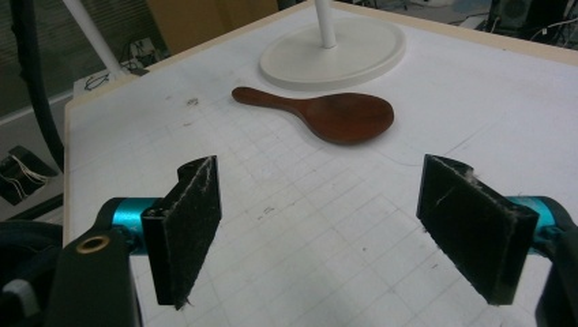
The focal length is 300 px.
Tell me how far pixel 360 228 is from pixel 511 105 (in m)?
0.199

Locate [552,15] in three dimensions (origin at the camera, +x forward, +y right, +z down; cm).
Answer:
(127.0, 113.3, -63.3)

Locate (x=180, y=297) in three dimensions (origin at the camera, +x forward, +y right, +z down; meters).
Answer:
(0.071, -0.026, 0.032)

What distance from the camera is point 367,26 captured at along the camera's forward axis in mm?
453

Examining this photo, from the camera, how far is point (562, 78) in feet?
0.962

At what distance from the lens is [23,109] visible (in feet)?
7.548

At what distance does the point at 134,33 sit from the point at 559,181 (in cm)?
275.3

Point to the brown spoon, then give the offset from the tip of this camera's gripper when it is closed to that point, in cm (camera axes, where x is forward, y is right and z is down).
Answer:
(327, 116), offset (19.3, 3.1, -5.4)

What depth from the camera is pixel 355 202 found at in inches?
9.24

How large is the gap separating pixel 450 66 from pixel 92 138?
46.9 cm

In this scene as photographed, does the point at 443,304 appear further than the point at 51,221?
No

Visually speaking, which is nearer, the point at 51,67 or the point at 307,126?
the point at 307,126

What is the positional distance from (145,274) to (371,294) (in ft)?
0.549

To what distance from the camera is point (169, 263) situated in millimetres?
67

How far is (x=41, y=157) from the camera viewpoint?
1.720 meters

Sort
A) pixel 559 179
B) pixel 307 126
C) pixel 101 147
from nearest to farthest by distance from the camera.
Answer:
pixel 559 179 → pixel 307 126 → pixel 101 147

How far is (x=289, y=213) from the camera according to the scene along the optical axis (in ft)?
0.789

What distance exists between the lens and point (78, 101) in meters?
0.517
